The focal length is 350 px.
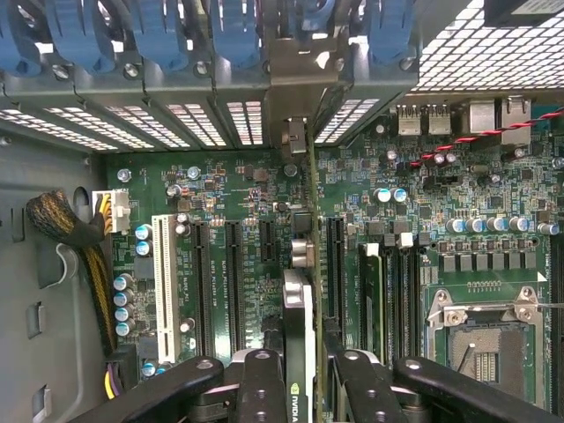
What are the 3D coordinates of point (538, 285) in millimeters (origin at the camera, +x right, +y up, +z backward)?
(165, -44, -220)

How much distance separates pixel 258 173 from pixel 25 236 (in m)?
0.121

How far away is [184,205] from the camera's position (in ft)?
0.692

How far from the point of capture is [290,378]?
0.132 metres

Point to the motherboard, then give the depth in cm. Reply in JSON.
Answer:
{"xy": [237, 189], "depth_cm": 21.2}

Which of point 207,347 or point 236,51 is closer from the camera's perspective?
point 236,51

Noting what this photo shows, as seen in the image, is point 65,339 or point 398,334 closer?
point 65,339

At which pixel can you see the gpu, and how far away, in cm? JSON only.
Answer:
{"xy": [298, 305], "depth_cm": 13.3}

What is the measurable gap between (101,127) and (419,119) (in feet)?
0.543

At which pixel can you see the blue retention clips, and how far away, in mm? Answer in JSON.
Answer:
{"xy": [166, 36], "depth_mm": 89}

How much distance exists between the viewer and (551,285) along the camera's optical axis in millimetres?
220

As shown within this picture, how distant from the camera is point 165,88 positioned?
0.336 ft

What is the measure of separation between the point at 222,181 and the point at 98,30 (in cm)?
12.6

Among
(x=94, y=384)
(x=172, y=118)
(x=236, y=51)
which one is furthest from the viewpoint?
(x=94, y=384)

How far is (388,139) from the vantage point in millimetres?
212

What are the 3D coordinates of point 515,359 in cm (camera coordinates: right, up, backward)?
(15.0, -9.2, -22.0)

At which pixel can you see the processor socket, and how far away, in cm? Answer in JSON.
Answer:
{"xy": [480, 340], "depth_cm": 21.7}

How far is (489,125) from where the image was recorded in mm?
188

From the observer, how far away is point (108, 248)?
207 millimetres

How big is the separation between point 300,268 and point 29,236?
0.392 ft

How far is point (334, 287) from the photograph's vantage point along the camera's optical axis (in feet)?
0.698
